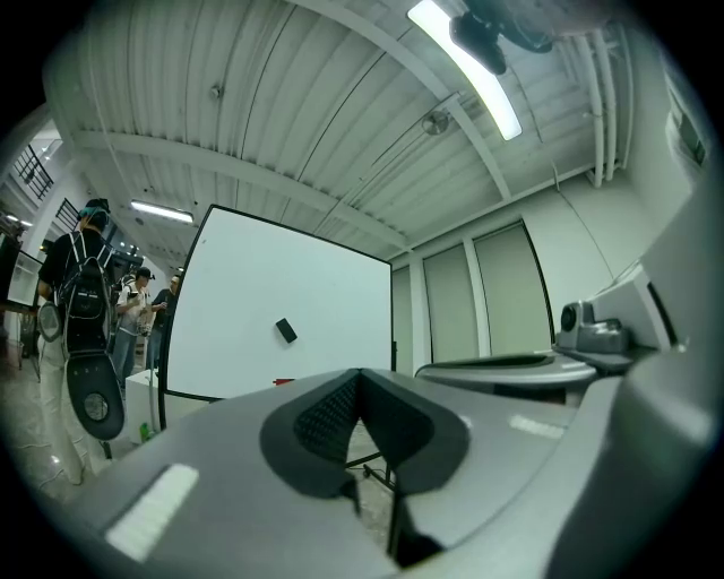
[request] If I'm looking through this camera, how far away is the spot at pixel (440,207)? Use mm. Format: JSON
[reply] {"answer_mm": 1827}
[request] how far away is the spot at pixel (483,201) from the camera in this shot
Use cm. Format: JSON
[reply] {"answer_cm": 161.8}
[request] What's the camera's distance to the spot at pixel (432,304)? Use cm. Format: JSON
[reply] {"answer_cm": 219.6}
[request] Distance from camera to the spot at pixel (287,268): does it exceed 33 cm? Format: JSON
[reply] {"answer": true}
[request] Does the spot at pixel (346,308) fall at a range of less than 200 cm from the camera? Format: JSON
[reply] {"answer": true}
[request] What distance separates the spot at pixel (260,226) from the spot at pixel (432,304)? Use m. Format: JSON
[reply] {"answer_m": 2.123}
